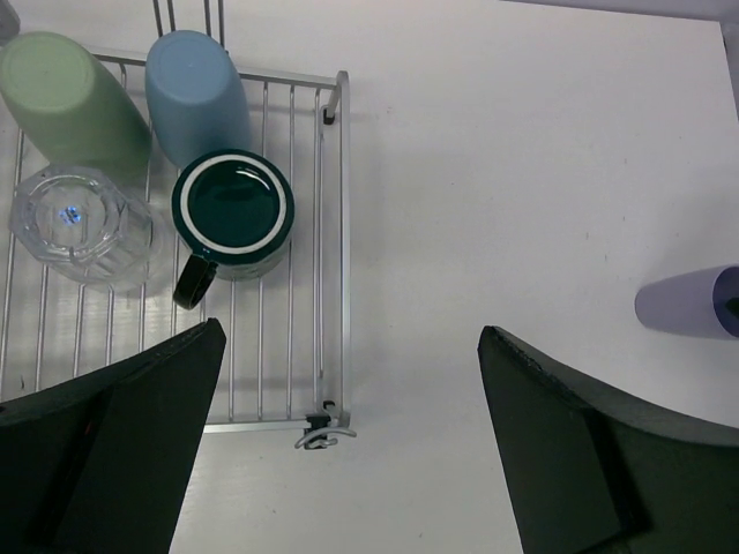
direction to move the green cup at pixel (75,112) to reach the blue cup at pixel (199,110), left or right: right
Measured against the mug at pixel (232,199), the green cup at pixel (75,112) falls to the left in the image.
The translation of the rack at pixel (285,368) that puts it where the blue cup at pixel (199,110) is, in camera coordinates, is 3.1 centimetres left, 19.5 centimetres up and 14.0 centimetres back.
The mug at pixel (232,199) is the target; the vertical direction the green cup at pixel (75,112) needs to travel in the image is down.
